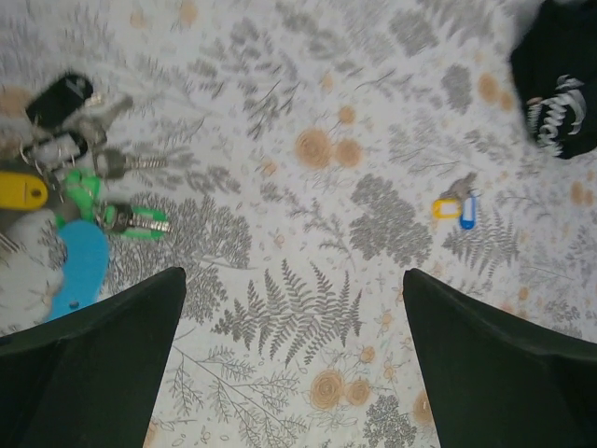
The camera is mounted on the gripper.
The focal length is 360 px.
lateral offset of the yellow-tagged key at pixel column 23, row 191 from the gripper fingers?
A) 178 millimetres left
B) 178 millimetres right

A) 178 millimetres left

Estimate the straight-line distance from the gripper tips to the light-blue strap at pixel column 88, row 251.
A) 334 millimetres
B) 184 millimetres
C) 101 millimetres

B) 184 millimetres

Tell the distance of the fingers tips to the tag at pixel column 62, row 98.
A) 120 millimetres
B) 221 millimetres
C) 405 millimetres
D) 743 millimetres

B) 221 millimetres

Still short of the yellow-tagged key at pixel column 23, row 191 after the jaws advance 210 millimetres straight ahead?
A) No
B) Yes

A) No

